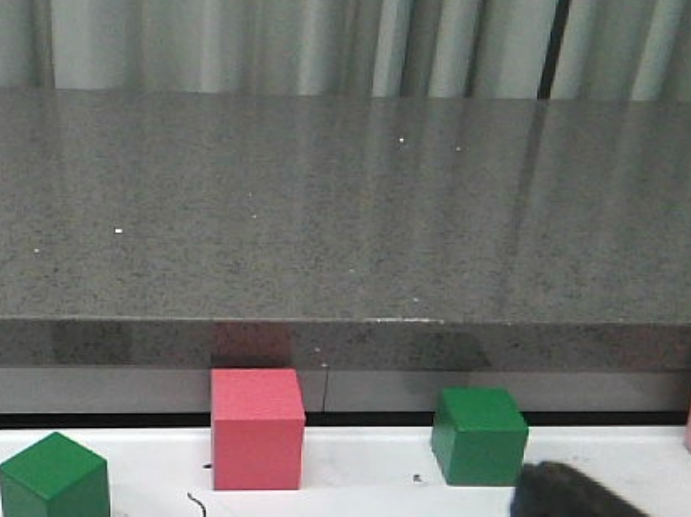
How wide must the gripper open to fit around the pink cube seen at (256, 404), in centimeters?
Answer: 5.9cm
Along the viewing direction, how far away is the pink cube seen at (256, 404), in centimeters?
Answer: 54.1cm
